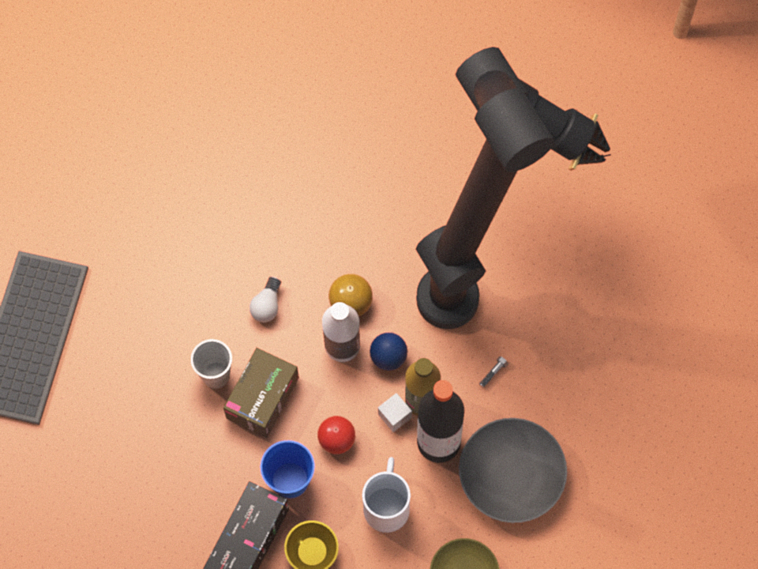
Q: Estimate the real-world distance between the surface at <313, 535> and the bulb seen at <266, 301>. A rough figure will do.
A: approximately 0.4 metres
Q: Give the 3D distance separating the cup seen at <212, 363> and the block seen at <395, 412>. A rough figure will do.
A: approximately 0.3 metres
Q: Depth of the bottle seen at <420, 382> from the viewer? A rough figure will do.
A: approximately 3.1 metres
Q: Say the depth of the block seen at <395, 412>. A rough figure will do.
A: approximately 3.2 metres
